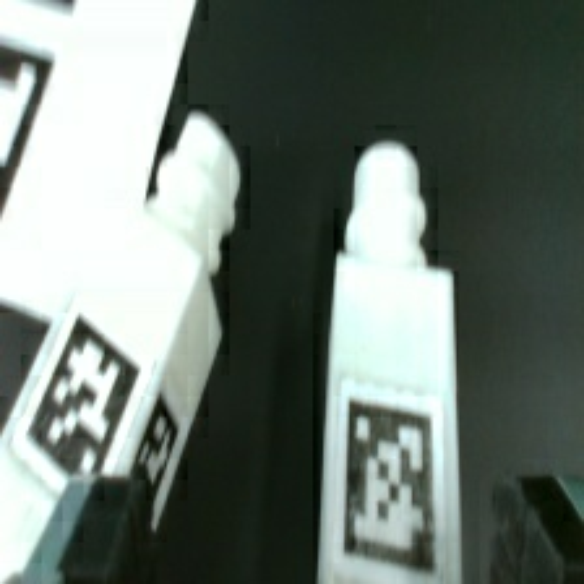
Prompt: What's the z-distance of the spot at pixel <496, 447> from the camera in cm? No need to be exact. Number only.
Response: 13

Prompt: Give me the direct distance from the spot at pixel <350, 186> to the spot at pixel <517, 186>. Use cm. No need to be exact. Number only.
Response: 6

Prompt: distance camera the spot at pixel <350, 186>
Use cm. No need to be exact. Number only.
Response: 14

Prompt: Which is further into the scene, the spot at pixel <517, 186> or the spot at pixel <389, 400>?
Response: spot at pixel <517, 186>

